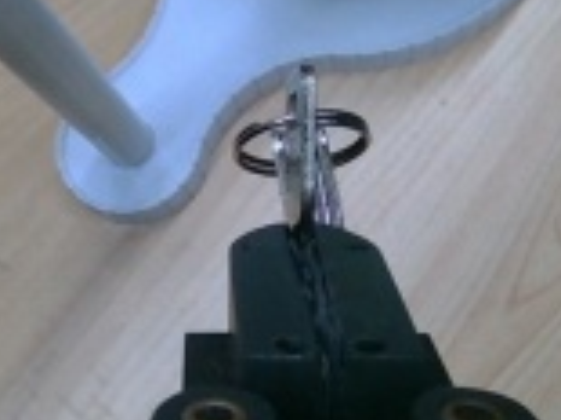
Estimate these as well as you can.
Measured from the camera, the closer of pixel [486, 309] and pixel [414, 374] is pixel [414, 374].
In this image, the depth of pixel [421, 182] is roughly 30.2 cm.
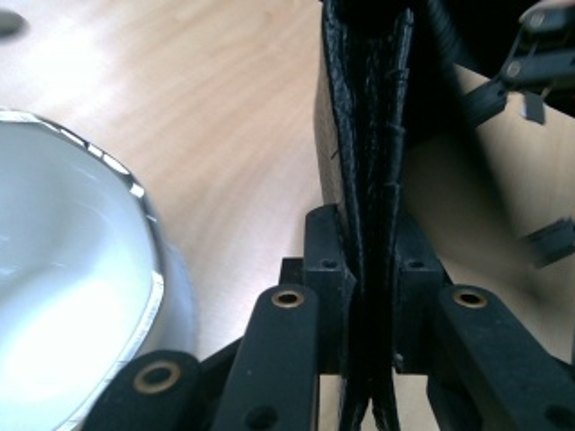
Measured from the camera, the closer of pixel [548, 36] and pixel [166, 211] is pixel [548, 36].
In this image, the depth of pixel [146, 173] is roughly 28.0 cm.
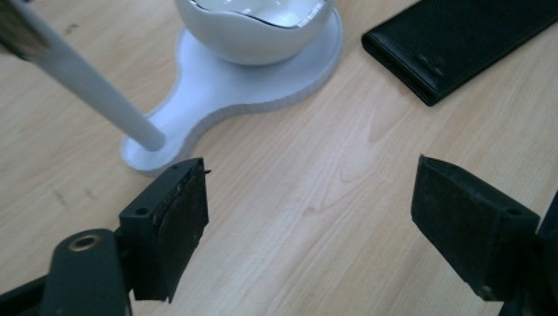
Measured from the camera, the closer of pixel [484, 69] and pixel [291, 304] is pixel [291, 304].
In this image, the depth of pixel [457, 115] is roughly 24.0 cm.
